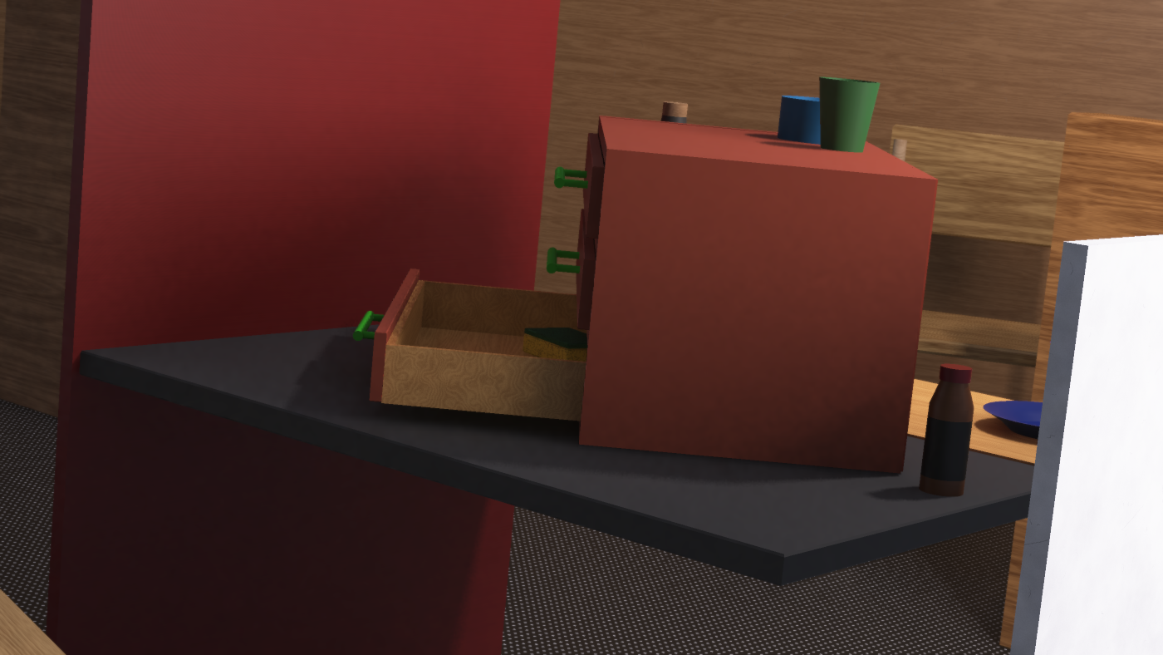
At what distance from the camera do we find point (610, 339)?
6.777 ft

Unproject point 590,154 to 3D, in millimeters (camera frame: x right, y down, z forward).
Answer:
(9, -184, 2263)

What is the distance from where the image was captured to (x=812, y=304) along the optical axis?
206.1cm

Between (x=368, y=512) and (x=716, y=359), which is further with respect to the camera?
(x=368, y=512)

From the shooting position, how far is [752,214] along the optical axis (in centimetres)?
204.7

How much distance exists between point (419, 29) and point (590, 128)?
255.6 cm

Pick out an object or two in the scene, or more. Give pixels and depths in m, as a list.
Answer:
- sponge [556,343]: 2.388 m

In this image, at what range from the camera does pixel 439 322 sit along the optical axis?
255.2cm

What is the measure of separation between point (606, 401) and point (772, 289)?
0.639ft

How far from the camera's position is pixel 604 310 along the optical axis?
2.061 m

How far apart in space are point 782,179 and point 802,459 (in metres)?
0.276

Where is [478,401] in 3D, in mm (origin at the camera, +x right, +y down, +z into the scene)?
(-102, 73, 2103)

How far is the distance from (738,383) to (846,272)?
150 mm

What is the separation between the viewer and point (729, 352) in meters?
2.068

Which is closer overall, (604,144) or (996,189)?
(604,144)

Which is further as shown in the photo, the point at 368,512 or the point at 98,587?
the point at 368,512

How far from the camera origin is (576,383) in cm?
210.1

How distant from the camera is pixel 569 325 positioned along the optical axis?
255.3cm
